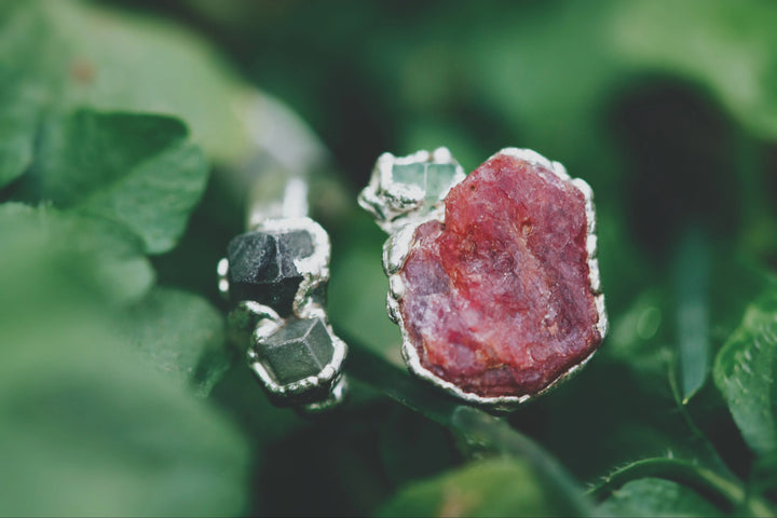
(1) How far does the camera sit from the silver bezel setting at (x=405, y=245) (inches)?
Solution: 3.4 in
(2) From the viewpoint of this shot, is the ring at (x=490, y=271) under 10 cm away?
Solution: yes
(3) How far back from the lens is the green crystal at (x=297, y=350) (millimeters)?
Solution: 86 mm
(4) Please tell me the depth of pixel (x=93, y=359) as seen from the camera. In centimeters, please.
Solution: 7.2 cm
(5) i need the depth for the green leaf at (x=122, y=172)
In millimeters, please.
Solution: 94 mm
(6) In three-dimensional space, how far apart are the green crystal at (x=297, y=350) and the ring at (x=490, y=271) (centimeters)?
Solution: 1.6 cm
